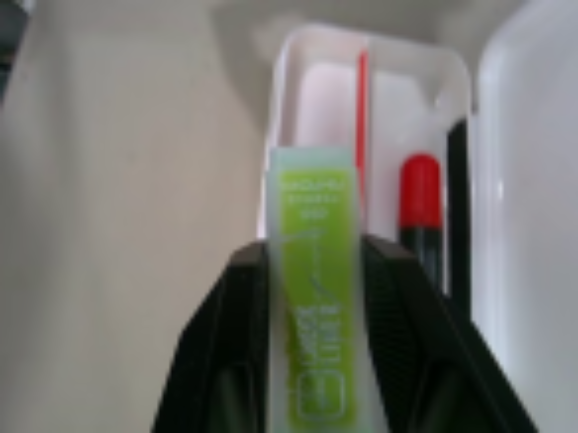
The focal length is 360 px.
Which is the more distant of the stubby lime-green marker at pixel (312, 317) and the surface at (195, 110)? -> The surface at (195, 110).
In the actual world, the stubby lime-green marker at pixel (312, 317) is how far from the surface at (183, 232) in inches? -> 3.6 inches.
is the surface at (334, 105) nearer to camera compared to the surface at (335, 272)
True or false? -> False.
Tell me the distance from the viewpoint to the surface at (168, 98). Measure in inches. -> 6.5 inches.
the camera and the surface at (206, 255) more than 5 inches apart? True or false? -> True.
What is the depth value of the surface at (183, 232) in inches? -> 6.2 inches.
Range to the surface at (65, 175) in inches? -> 6.0 inches.
